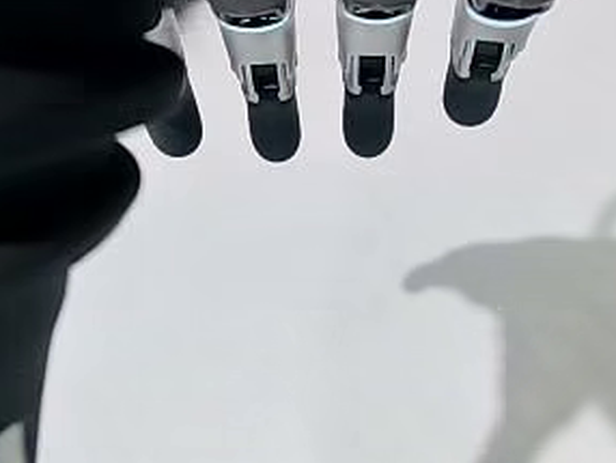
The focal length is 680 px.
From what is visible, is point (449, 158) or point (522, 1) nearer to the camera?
point (522, 1)

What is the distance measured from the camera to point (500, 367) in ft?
0.974

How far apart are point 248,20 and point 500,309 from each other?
21.7cm

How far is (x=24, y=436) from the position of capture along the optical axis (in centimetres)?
8.6

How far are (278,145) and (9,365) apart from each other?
10.5 centimetres

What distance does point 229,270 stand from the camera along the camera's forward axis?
1.354ft

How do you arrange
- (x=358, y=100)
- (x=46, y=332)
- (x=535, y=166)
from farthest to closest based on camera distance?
(x=535, y=166)
(x=358, y=100)
(x=46, y=332)

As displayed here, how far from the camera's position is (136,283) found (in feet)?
1.512

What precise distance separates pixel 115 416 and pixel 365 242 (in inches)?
7.21

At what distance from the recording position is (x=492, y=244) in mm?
313

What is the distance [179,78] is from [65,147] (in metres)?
0.019

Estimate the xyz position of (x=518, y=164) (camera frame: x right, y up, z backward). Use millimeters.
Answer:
(99, 32, -315)

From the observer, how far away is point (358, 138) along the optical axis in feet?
0.583

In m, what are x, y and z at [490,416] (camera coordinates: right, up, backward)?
(0.076, -0.077, -0.291)

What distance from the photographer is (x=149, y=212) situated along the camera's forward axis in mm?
487

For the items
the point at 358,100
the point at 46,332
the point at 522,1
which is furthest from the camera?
the point at 358,100

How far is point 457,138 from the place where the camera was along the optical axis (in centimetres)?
33.7

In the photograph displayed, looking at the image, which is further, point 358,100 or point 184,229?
point 184,229

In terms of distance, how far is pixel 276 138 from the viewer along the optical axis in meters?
0.167

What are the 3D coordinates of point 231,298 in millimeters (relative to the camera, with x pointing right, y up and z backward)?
(-44, -38, -401)

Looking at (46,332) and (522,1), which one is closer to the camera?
(46,332)

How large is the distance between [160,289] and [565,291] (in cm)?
25.5

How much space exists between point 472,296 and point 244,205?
16.6 cm
